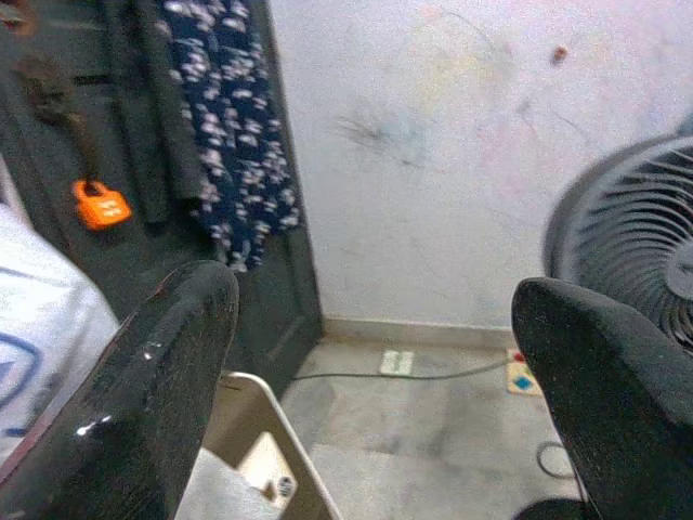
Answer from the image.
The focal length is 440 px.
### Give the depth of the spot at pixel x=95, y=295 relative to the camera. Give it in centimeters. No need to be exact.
about 37 centimeters

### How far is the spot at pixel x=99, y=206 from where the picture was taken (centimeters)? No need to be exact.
about 69 centimeters

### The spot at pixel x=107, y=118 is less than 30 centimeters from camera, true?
no

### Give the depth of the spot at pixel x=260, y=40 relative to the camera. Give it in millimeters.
about 1063 millimeters

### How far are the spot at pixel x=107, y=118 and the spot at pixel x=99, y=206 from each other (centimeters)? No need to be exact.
about 16 centimeters

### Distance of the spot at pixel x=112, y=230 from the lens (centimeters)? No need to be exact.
about 75 centimeters

